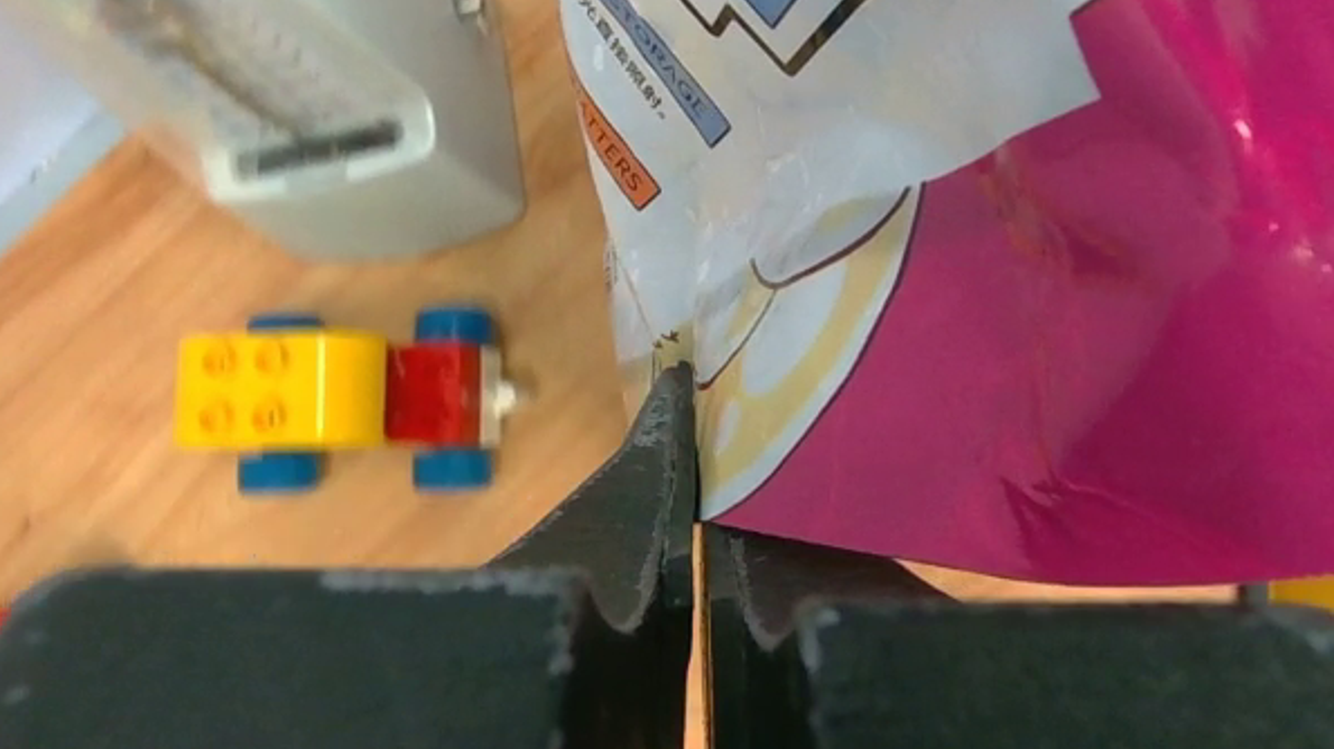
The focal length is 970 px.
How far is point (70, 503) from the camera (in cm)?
36.4
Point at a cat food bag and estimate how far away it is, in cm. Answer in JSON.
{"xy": [1099, 30], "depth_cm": 7.9}
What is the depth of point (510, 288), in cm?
35.7
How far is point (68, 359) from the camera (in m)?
0.375
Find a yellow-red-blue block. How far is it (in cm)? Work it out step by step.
Pixel: (279, 391)
Edges: (177, 394), (385, 388)
Size in pixels = sqrt((385 - 177)**2 + (394 - 388)**2) = 208 px
True size ~ 5.9 cm
Distance from the camera = focal length * true size / size in pixels = 970 * 5.9 / 208 = 27.5 cm
